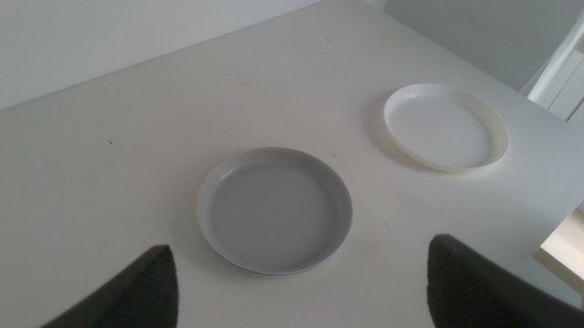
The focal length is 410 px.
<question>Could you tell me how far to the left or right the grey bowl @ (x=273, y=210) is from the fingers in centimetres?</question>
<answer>2.6cm to the left.</answer>
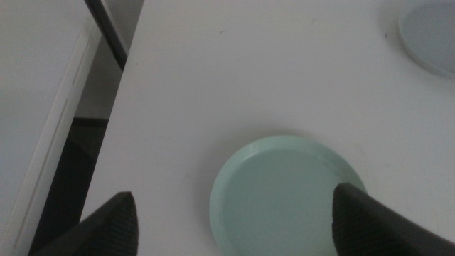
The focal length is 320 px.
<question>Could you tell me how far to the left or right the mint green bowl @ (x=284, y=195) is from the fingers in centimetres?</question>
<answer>6.4cm to the right.</answer>
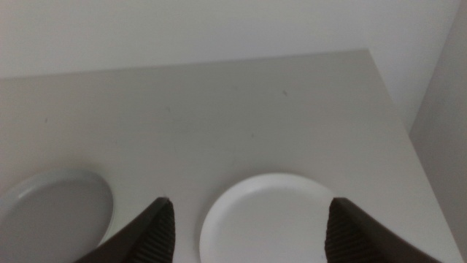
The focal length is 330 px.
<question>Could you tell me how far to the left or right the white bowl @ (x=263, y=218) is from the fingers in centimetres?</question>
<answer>3.2cm to the right.</answer>
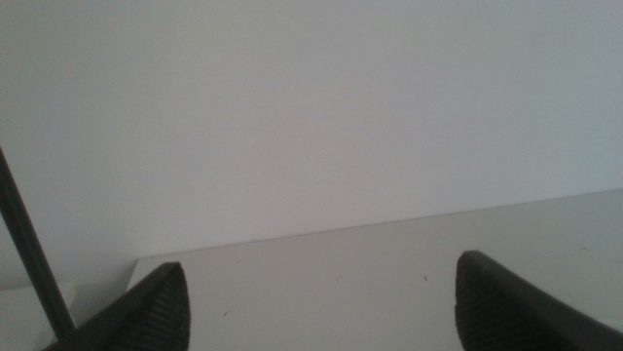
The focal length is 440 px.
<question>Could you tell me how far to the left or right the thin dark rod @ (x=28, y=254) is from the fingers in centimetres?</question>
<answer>25.8cm to the left.</answer>
